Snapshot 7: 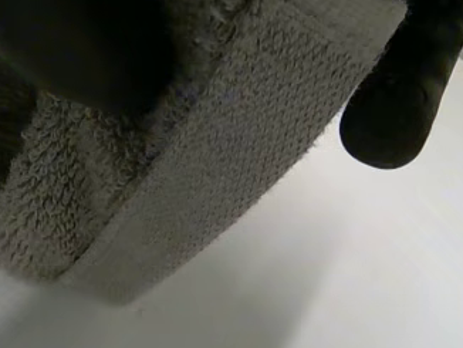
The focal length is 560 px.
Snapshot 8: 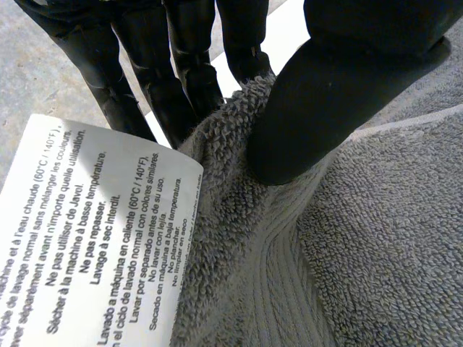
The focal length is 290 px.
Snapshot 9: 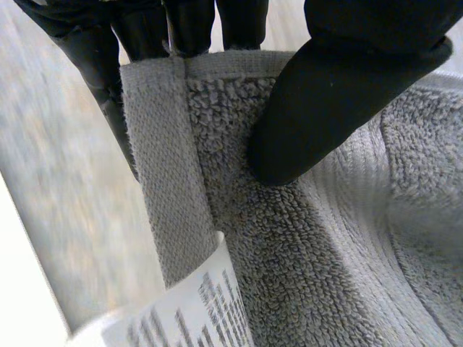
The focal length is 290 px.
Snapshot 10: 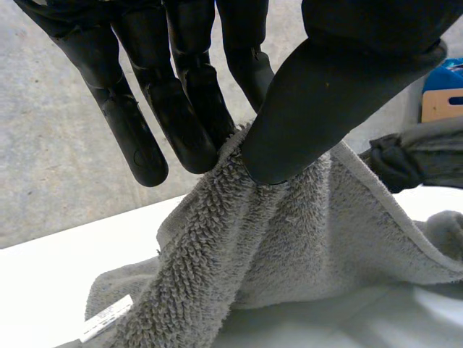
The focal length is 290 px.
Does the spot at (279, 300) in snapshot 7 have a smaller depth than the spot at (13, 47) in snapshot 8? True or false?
true

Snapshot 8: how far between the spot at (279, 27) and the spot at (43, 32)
50.3 cm

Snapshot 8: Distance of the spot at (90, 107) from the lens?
60.0 cm

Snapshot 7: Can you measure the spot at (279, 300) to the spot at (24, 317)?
9.4 cm

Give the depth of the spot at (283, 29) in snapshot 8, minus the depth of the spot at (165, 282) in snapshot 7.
47.2 cm

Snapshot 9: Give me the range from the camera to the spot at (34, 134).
51.7 cm

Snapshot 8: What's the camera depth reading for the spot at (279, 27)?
68.3 cm

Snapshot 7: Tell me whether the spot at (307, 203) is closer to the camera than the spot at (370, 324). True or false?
false

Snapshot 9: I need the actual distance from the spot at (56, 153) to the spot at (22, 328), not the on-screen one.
32.7 cm

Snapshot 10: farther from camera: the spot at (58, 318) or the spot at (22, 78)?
the spot at (22, 78)

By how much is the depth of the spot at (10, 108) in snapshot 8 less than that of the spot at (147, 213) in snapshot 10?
13.8 cm

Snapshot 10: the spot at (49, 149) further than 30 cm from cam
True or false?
true

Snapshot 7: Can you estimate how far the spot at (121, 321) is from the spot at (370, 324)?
10.5 cm

